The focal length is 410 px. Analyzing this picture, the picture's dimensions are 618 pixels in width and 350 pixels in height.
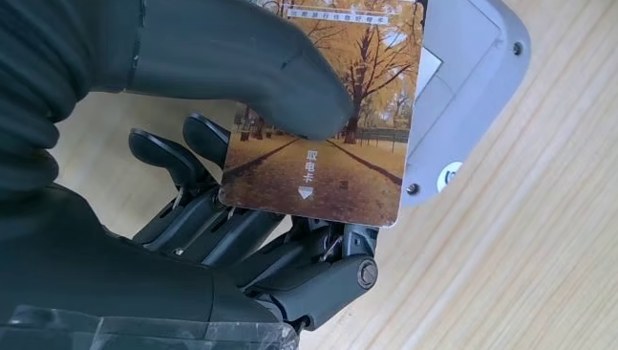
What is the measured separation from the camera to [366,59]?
131 mm

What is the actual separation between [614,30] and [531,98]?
0.053 m

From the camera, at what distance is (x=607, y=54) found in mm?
189

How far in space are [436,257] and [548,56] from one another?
0.359 ft

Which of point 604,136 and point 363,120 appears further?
point 604,136

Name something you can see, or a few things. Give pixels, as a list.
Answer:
- card [379,99]

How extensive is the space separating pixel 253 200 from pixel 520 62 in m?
0.119

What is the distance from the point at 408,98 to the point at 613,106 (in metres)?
0.137

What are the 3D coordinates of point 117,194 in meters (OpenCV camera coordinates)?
(-0.084, 0.009, 0.187)

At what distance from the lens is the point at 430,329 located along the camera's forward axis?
201 millimetres

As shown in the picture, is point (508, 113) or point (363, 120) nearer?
point (363, 120)

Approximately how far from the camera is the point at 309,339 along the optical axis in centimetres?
19.5

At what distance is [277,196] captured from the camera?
0.431 feet

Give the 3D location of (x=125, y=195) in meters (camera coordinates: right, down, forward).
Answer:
(-0.080, 0.009, 0.187)

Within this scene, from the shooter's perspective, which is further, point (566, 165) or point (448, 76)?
point (566, 165)

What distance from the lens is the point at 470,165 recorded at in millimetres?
192

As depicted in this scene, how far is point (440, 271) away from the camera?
0.197 m

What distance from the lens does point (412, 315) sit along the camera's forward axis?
0.199 meters
